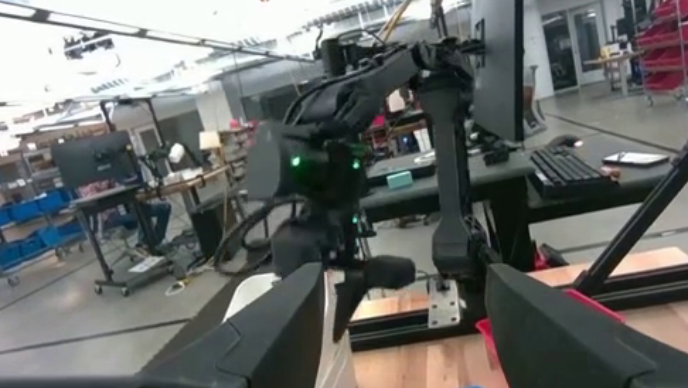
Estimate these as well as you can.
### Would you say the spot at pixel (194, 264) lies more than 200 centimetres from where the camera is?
yes

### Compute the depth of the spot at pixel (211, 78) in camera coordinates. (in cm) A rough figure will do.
544 centimetres

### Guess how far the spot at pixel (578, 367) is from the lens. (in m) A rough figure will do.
0.07 metres

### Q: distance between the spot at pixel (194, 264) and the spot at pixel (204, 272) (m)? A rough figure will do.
0.24 metres

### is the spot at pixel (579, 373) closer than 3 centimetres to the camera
no

